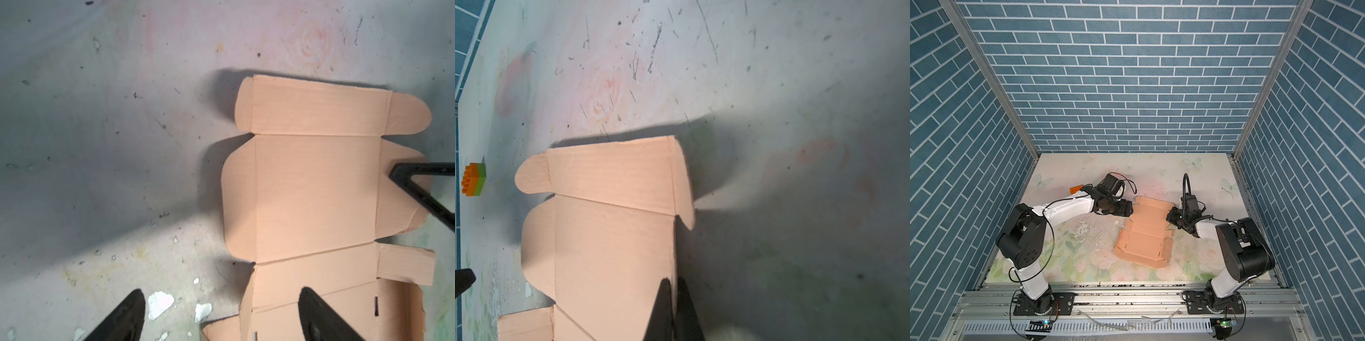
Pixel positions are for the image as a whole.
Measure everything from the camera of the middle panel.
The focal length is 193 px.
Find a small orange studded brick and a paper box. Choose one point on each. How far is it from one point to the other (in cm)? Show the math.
Small orange studded brick: pixel (473, 179), depth ≈ 35.5 cm
Paper box: pixel (611, 236), depth ≈ 13.3 cm
Offset in the image plane ≈ 32.5 cm
Depth offset = 35.5 - 13.3 = 22.2 cm
Distance = sqrt(offset in the image plane^2 + depth offset^2) = sqrt(32.5^2 + 22.2^2) = 39.4 cm
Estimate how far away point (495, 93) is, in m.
0.339
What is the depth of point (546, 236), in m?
0.185
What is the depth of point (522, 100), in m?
0.259
